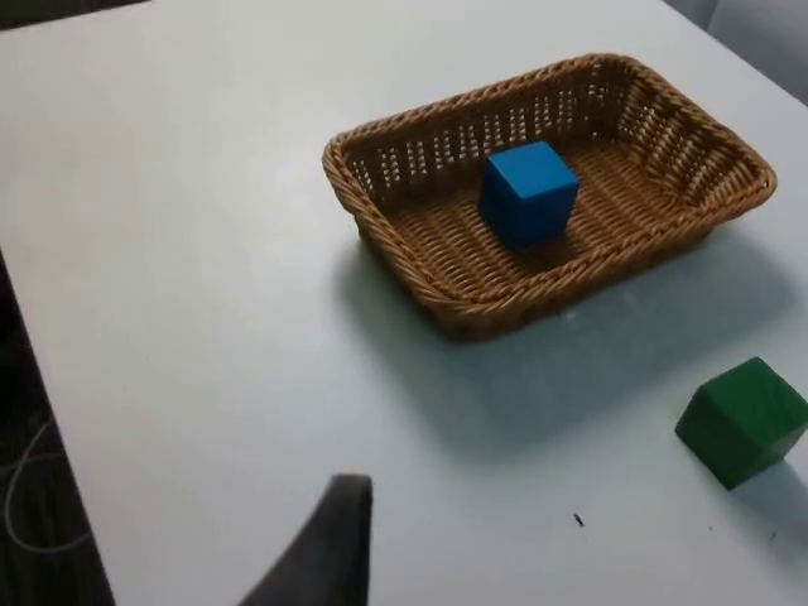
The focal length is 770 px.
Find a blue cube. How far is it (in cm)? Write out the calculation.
Pixel: (528, 192)
Endpoints: (478, 210), (577, 179)
Span in the image = sqrt((577 - 478)^2 + (210 - 179)^2) = 104 px
Real span ≈ 7.8 cm
Depth = focal length * real span / span in the image = 770 * 7.8 / 104 = 57.8 cm
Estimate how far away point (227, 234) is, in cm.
58.3
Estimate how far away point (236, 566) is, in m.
0.424
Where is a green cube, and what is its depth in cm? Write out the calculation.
Pixel: (745, 417)
Endpoints: (700, 460), (786, 381)
Span in the image = sqrt((786 - 700)^2 + (460 - 381)^2) = 117 px
Real span ≈ 6.9 cm
Depth = focal length * real span / span in the image = 770 * 6.9 / 117 = 45.4 cm
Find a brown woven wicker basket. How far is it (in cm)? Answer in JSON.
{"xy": [663, 173], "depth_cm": 63.6}
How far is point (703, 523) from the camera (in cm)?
45.7
